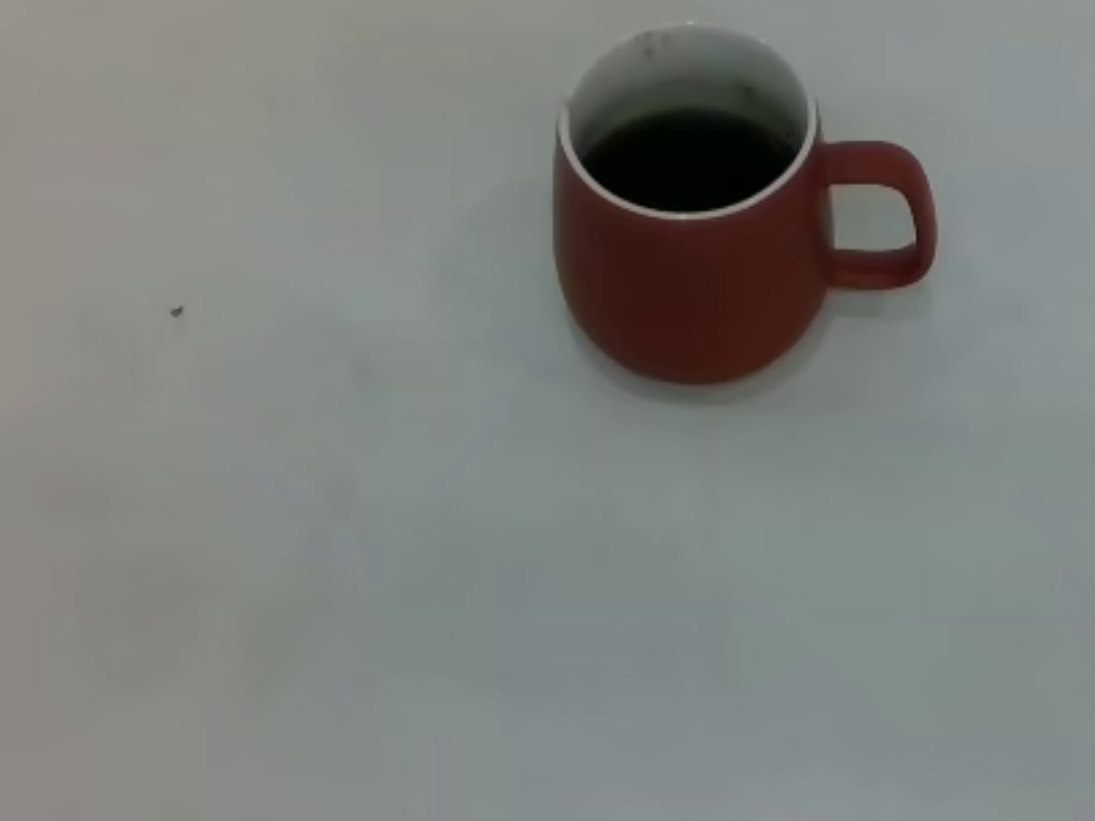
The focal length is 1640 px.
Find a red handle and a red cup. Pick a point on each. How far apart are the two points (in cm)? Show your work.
Red handle: at (849, 161), depth ≈ 54.4 cm
Red cup: at (692, 296), depth ≈ 52.5 cm
Gap in the image plane ≈ 7.0 cm
Depth gap = 54.4 − 52.5 = 1.9 cm
Total distance = √(gap in the image plane² + depth gap²) = √(7.0² + 1.9²) = 7.3 cm
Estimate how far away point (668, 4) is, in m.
0.664
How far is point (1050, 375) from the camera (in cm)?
57.9
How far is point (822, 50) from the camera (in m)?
0.653
